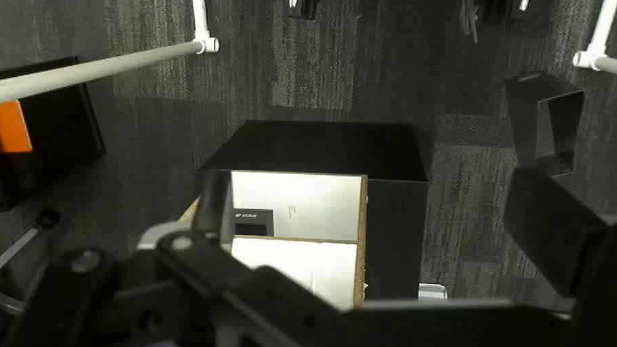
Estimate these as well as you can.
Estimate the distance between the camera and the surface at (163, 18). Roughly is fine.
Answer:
approx. 125 centimetres
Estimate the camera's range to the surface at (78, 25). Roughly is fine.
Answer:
approx. 129 centimetres
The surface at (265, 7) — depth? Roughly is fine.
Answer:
approx. 124 centimetres
